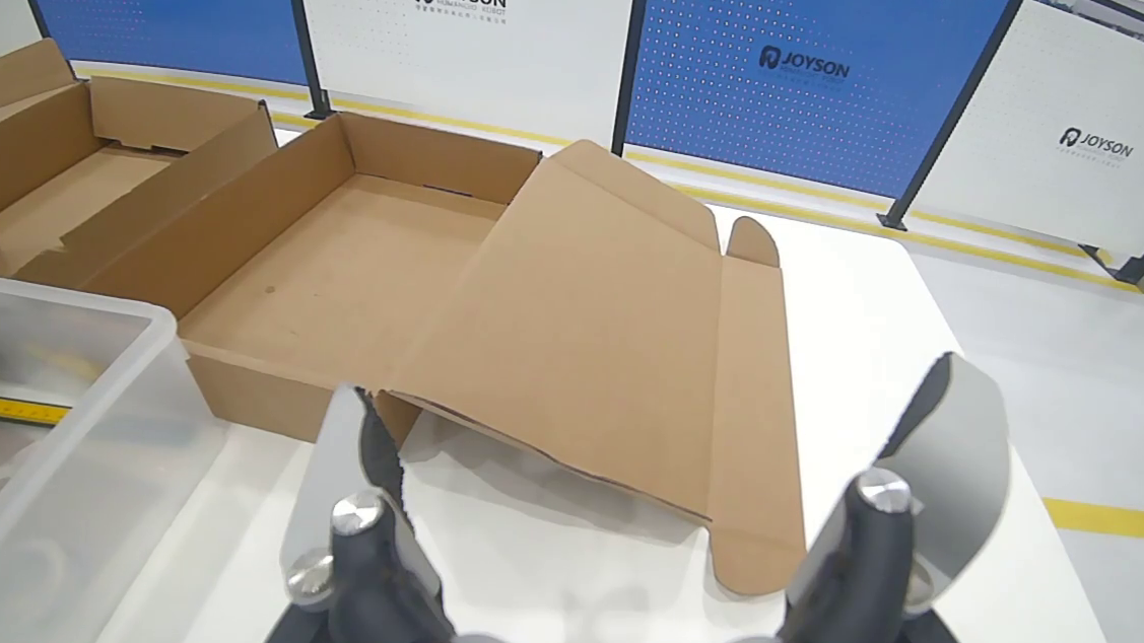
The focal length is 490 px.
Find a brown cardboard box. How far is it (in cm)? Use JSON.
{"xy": [565, 304], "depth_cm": 35.2}
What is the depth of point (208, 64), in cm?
226.0
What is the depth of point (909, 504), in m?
0.077
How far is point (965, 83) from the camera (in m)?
2.036
